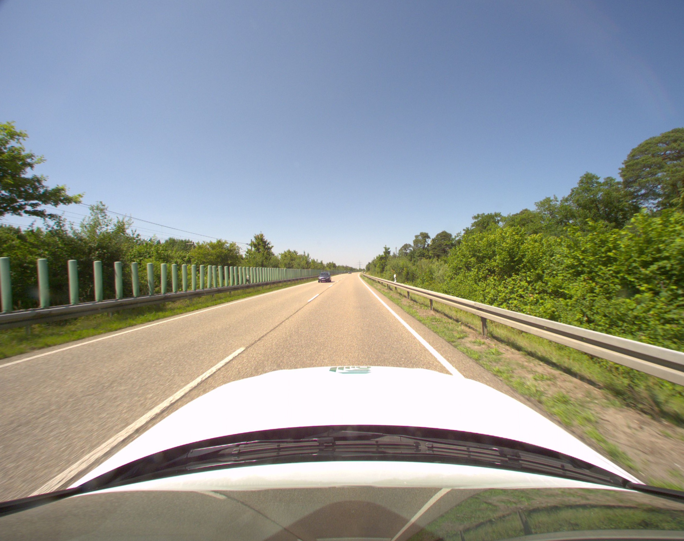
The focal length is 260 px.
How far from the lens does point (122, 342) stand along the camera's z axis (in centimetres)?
584

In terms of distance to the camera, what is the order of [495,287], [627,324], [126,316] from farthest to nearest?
[495,287]
[126,316]
[627,324]

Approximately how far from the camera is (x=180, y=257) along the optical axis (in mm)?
21765

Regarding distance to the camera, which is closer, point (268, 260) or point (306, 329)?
point (306, 329)

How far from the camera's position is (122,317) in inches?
327

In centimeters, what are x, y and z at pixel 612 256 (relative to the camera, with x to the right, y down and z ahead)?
(627, -30, 605)

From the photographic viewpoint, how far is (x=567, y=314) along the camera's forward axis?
652 cm

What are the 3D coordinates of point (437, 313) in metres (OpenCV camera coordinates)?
(3.34, 1.62, 9.37)

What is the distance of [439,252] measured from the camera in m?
78.5

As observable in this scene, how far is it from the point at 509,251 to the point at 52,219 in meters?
16.6

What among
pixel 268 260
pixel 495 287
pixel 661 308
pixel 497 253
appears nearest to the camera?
pixel 661 308

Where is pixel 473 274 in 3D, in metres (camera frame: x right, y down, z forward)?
(6.18, 0.26, 12.52)

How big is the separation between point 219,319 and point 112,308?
3.07 metres

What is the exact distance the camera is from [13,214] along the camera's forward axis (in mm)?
8253

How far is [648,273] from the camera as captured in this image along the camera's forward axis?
6.03 m

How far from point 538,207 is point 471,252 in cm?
3893

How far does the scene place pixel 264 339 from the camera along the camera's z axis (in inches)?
227

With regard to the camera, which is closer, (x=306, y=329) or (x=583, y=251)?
(x=306, y=329)

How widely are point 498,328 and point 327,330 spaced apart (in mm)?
5173

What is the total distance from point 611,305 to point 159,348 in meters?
9.52

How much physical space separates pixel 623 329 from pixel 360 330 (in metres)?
5.62

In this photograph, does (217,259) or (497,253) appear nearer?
(497,253)

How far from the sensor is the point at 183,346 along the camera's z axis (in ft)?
17.6
